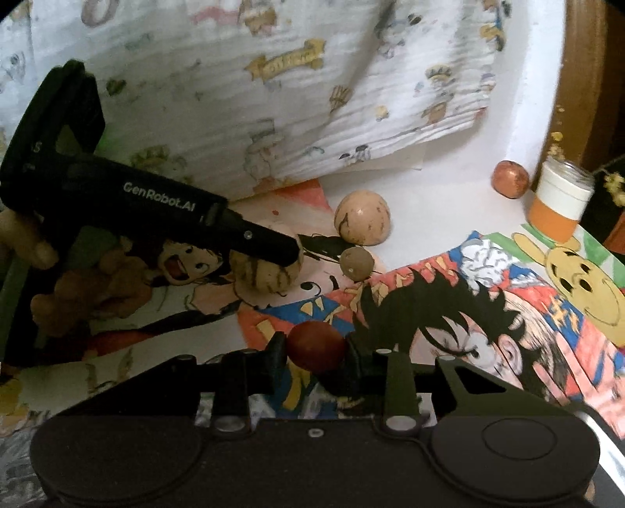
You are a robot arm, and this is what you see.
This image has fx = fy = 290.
- Work out how far the spot at (270,411) is from the camera's viewpoint. In millimeters, please. Just the number.
= 154
- Please tell me the depth of the spot at (505,330) as seen from the camera. In millimeters, please. Just the number.
= 205
- Estimate how far from the lens the spot at (383,135) is. In millimeters, please. Just the number.
= 290
- Give me the direct distance from the spot at (488,49) to the spot at (216,164). In millimeters, please. Just the number.
= 367
